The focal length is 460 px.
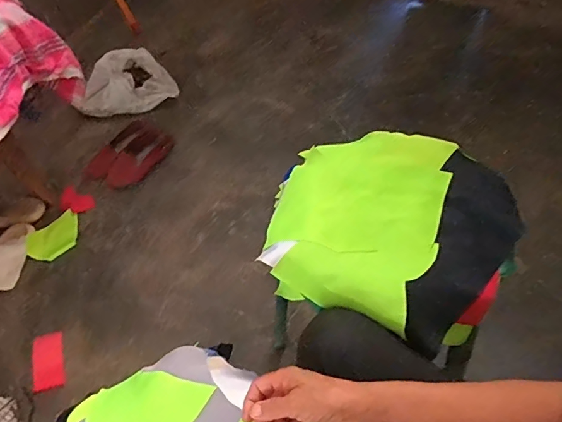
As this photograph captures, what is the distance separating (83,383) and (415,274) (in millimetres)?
782

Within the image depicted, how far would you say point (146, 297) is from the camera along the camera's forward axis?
43.43 inches

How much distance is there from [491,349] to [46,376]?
0.911m

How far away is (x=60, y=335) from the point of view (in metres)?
1.070

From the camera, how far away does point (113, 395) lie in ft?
2.079

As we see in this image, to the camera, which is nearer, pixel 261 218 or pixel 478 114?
pixel 478 114

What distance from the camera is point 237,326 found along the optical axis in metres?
1.063

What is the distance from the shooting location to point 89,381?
3.279 ft

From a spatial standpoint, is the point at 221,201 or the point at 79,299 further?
the point at 221,201

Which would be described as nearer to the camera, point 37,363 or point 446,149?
point 446,149

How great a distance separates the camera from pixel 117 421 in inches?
23.70

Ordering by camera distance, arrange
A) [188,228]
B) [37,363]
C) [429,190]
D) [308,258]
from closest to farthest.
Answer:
[308,258] < [429,190] < [37,363] < [188,228]

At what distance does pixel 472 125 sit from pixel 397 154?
51.7 cm

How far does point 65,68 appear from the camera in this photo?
1.119 m

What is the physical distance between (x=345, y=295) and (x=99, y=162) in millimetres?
1012

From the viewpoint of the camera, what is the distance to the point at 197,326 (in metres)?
1.066

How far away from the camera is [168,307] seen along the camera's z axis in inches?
43.22

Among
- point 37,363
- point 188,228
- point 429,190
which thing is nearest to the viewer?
point 429,190

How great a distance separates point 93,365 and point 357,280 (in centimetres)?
72.3

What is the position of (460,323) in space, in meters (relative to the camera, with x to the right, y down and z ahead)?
(0.226, 0.141, 0.582)

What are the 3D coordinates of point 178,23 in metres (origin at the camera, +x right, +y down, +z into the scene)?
(-0.484, -0.886, 2.180)

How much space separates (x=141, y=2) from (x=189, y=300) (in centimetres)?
160.9

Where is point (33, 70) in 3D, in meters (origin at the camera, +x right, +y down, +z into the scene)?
(-0.551, -0.312, 1.018)
